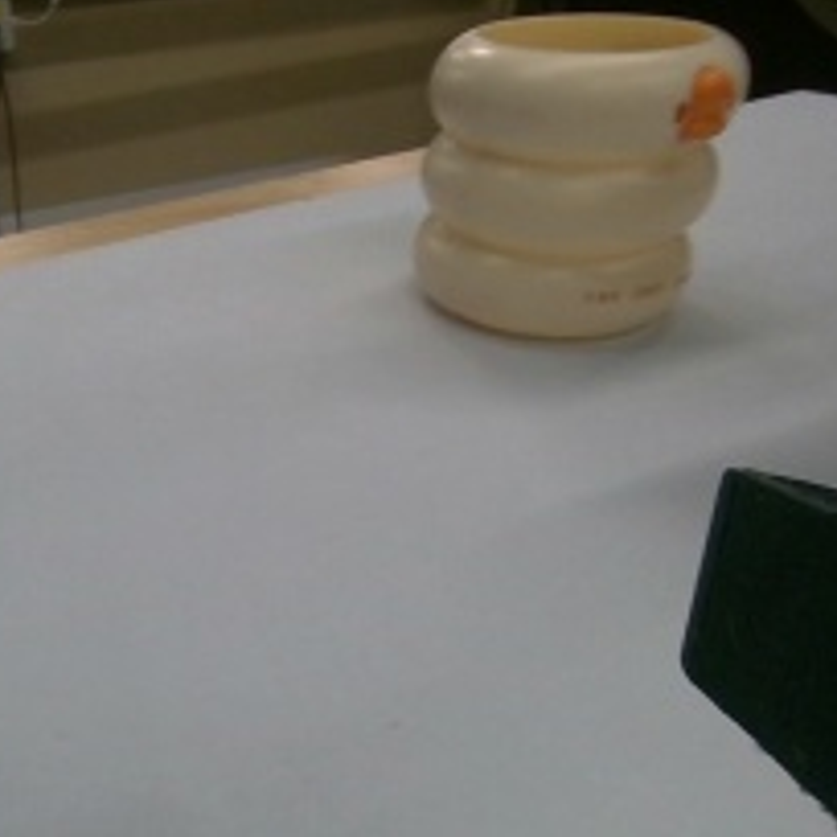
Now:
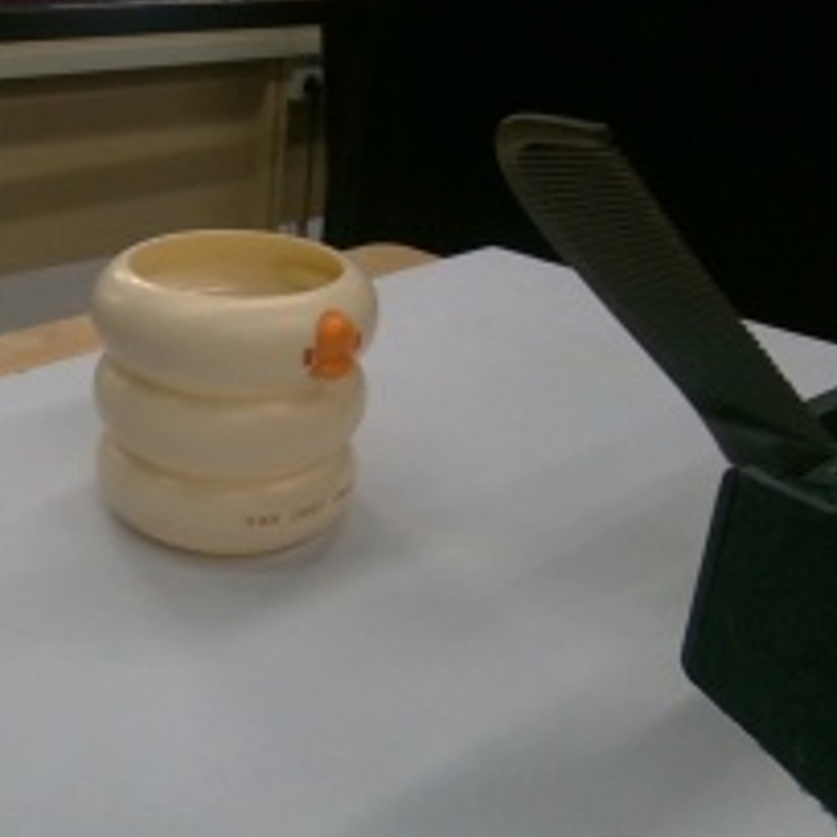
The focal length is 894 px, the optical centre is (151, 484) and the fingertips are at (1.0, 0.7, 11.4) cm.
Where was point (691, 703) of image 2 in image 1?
out of view
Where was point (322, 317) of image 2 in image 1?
[698, 72]
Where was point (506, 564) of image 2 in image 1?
out of view
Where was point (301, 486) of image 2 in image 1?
[644, 265]
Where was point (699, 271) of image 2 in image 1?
out of view
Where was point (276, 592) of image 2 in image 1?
[608, 369]
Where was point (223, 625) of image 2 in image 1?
[552, 395]
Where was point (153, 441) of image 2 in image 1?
[491, 217]
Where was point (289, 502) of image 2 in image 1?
[631, 280]
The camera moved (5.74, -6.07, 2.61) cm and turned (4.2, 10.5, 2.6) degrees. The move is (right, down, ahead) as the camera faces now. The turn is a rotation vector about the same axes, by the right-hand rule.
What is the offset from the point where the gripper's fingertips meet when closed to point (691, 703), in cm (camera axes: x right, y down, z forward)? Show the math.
In image 1: out of view, so can't triangulate
Depth by eye ~ 27.2 cm
Right of the camera ~ 16.6 cm
Down from the camera ~ 6.7 cm
From the fingertips = (right, down, depth) - fingertips = (16.6, 6.7, 27.2) - (1.0, 0.7, 11.4) = (15.6, 6.0, 15.8) cm
If I closed now, would that point be between the fingertips? no
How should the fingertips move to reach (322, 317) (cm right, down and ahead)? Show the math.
In image 1: (698, 72)
Lens distortion: small
Corrected for the turn = (698, 72) rotated by (-4.2, -10.5, -2.6) degrees = (466, 162)
Shift in y = 162 - 317 = -155 px
Pixels from centre = 162 - 484 = -322 px
Depth = (focal length * move down - pixels from centre * move ahead) / shift = (894 * (-6.07) - (-322) * 2.61) / (-155) = (-5426.58 - (-840.42)) / (-155) = -4586.16 / (-155) = 29.6 cm
Right of the camera = (x - centre x) * depth / focal length = (322 - 151) * 29.6 / 894 = 5.7 cm
Down from the camera = (y - centre y) * depth / focal length = (317 - 484) * 29.6 / 894 = -5.5 cm
From the fingertips = (right, down, depth) - fingertips = (5.7, -5.5, 29.6) - (1.0, 0.7, 11.4) = (4.7, -6.2, 18.2) cm
If I closed now, would that point be between the fingertips? no
